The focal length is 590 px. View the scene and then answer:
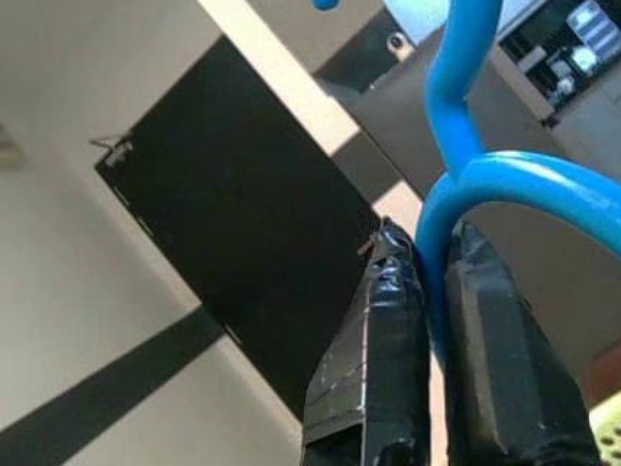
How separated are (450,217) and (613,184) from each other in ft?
0.09

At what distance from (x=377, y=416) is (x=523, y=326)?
23 mm

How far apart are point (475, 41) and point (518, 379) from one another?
0.04m

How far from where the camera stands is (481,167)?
7.8 centimetres

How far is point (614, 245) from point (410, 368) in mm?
27

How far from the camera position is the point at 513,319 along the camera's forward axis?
7.4 cm

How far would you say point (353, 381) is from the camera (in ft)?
0.23

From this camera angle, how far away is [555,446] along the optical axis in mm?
61

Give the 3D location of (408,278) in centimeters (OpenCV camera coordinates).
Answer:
(1.4, 0.6, 8.4)

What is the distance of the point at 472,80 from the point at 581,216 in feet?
0.09

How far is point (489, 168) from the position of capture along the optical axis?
7.7 centimetres

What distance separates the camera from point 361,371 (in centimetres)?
6.9

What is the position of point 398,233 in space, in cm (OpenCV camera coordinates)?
(1.5, 0.0, 10.1)

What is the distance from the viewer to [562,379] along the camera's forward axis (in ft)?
0.22

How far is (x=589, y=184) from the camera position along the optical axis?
0.212 feet

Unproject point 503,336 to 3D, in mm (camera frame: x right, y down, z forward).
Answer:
(24, 13, 72)

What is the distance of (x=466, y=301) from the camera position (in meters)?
0.08
